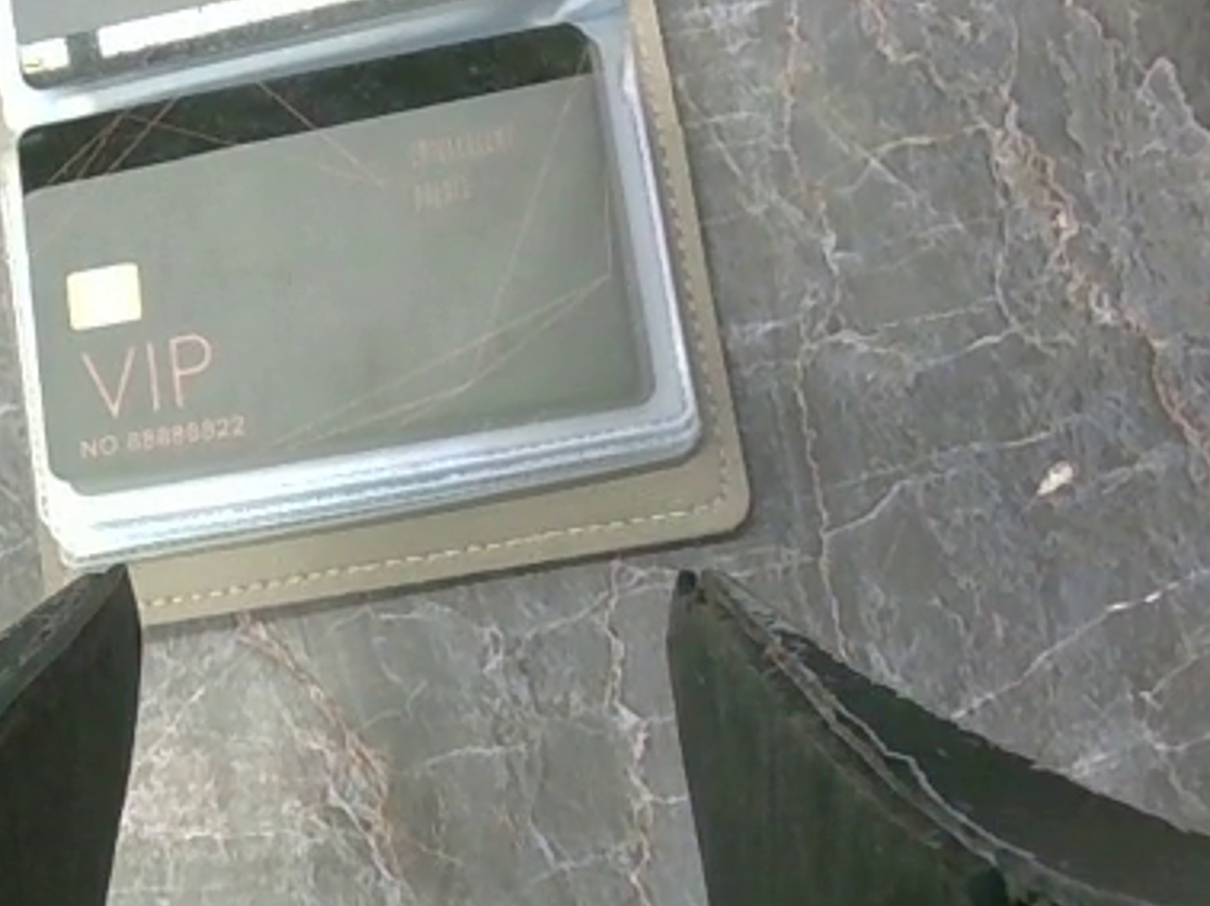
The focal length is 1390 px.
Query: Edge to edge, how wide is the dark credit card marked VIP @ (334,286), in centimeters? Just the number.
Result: 5.5
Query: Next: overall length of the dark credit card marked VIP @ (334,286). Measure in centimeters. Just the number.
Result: 8.6
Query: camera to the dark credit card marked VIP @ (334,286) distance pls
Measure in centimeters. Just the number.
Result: 19.7
